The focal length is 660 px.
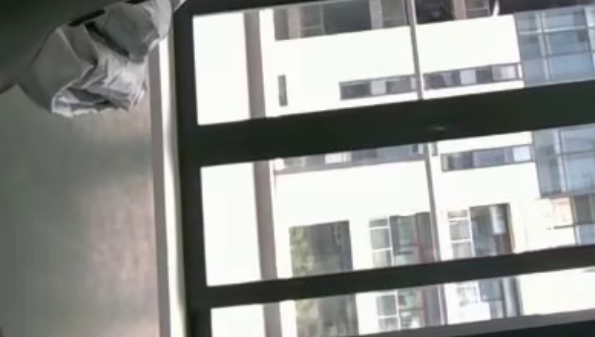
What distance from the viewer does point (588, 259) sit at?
1.817 metres

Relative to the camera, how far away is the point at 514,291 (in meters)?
1.876

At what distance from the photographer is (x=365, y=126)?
1.952 metres

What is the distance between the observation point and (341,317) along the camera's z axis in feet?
6.494

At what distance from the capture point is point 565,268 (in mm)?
1842

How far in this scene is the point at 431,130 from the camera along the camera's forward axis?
1.914m

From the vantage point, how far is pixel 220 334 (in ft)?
6.670
